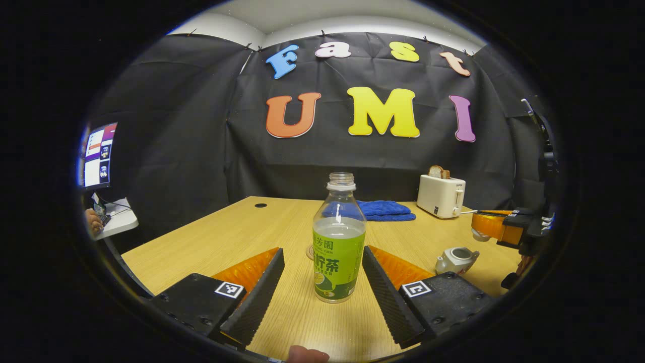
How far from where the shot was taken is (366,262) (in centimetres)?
13.3

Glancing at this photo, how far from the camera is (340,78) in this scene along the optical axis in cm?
65.8

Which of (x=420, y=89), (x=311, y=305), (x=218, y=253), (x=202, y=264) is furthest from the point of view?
(x=420, y=89)

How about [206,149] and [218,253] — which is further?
[206,149]

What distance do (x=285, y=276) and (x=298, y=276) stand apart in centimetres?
2.1

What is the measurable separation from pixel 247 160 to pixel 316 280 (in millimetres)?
775

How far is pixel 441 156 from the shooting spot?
630 mm

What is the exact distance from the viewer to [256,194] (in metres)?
0.801

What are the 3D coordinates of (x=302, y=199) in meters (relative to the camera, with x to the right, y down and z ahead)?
(-0.100, 0.077, 0.754)

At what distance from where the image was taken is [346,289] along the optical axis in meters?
0.160

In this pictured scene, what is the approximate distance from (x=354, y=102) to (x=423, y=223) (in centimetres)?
65.1

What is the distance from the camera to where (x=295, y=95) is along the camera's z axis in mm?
712

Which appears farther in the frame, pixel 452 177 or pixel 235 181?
pixel 235 181

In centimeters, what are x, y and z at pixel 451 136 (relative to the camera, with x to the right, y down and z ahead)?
(67.4, -29.1, 60.9)

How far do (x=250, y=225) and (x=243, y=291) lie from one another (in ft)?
1.337

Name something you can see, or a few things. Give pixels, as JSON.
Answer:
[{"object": "lid", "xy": [479, 235]}]

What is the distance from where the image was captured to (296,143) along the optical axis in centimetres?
72.5

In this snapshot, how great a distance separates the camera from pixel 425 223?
1.435 feet
